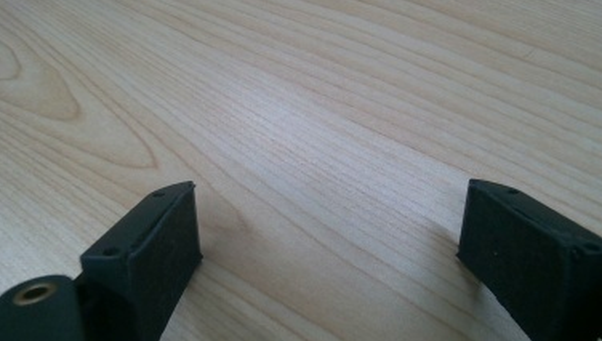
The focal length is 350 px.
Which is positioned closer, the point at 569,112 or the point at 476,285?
the point at 476,285

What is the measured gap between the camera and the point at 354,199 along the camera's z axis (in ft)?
0.367

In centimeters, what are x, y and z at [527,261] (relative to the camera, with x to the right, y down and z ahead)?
(4.4, 1.8, 6.7)

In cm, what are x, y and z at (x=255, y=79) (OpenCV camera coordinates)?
(-1.8, -3.6, 13.7)

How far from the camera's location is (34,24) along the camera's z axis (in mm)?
154

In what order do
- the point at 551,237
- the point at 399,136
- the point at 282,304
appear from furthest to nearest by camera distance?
the point at 399,136
the point at 282,304
the point at 551,237

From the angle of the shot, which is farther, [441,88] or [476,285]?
[441,88]

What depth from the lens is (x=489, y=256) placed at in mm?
78

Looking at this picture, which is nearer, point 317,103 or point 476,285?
point 476,285

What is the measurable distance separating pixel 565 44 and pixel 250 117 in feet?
0.448

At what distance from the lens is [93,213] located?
0.359ft

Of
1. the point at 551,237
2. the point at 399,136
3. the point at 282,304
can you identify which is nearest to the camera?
the point at 551,237

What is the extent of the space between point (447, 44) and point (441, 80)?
0.86 inches

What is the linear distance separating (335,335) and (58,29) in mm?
168

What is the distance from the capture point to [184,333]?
0.092m

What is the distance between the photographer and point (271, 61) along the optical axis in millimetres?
142

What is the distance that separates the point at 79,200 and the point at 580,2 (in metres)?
0.224

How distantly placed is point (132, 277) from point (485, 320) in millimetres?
90

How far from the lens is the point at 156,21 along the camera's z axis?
0.508ft

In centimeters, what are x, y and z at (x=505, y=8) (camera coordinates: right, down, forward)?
(9.3, -7.4, 15.8)

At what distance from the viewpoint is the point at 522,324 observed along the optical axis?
0.068 meters

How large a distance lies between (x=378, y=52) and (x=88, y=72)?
0.118m

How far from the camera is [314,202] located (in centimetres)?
11.1
